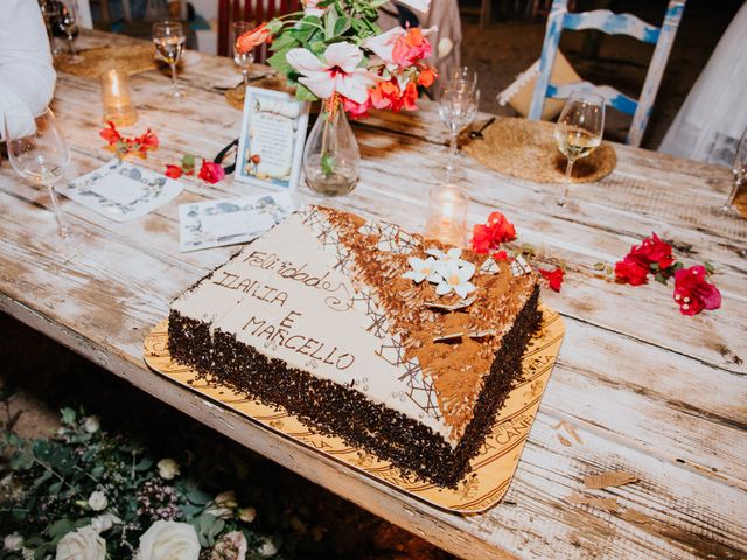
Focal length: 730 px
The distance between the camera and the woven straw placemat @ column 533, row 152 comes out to 141 cm.
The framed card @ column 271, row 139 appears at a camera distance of 124 cm.
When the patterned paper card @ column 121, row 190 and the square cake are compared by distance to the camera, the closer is the square cake.
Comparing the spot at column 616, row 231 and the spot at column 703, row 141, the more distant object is the spot at column 703, row 141.
